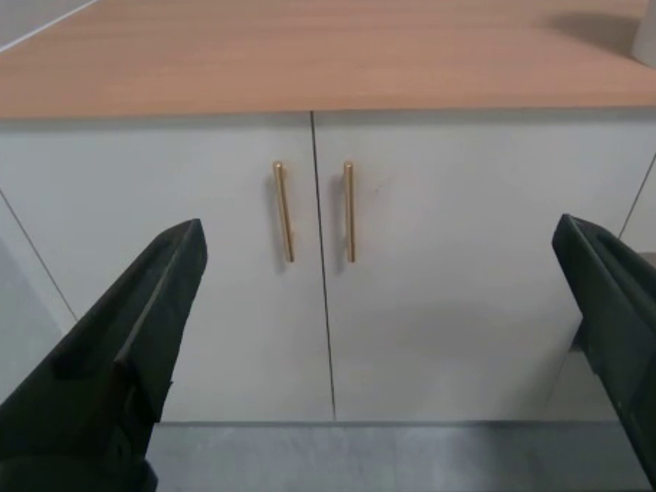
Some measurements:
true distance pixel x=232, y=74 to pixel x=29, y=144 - 26 cm
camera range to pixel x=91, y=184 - 60 cm
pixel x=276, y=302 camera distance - 73 cm
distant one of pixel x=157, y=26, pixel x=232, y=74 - pixel x=157, y=26
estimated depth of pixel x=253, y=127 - 54 cm
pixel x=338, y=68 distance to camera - 57 cm
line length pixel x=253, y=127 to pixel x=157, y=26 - 37 cm
